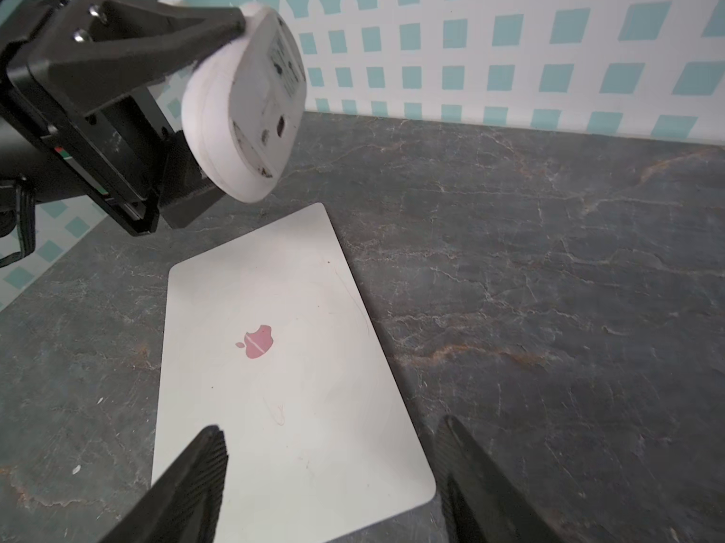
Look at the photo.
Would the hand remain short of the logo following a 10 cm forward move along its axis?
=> yes
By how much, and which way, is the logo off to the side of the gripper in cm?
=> 6.8 cm to the left
